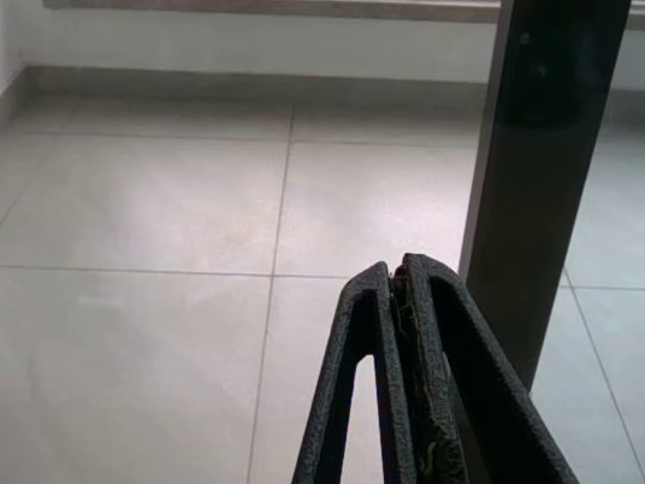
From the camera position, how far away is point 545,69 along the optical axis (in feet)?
1.83

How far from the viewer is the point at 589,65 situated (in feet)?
1.82

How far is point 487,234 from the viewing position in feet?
2.09

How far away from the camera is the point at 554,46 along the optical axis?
1.801ft

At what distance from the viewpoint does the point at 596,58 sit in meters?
0.55

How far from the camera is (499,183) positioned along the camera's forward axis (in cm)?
61.2

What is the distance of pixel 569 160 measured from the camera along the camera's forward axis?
596 mm

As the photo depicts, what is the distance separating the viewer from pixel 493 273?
660mm

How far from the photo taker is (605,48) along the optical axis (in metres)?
0.55
